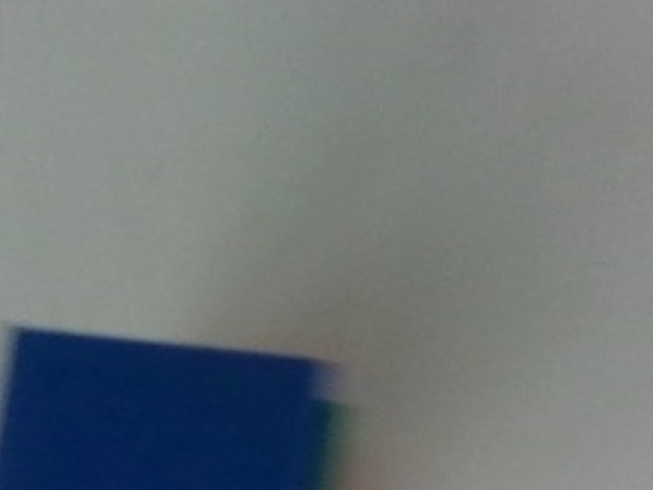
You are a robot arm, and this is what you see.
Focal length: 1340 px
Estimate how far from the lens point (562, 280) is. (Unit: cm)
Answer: 37
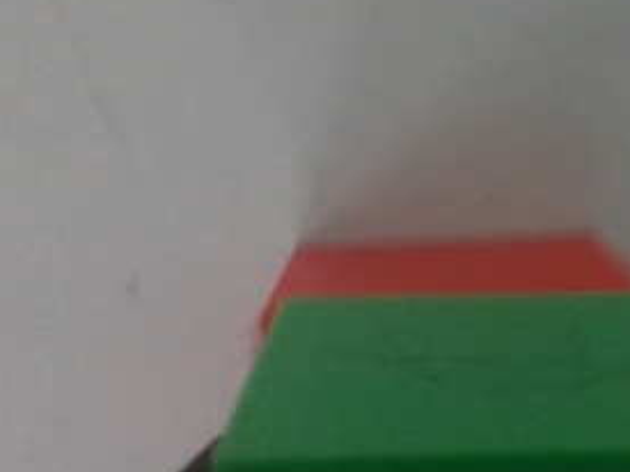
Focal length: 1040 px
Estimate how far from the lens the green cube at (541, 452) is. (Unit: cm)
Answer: 8
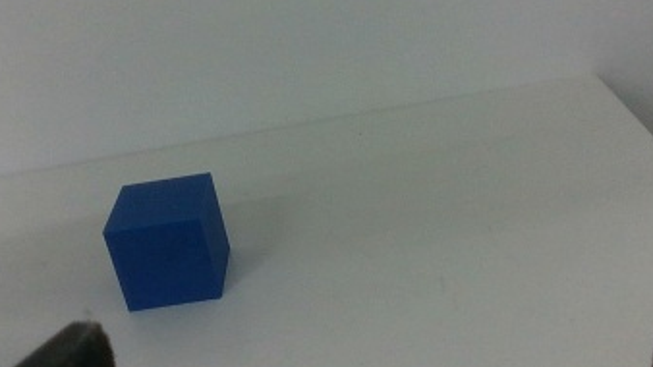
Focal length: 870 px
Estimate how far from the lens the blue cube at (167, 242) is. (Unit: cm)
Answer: 45
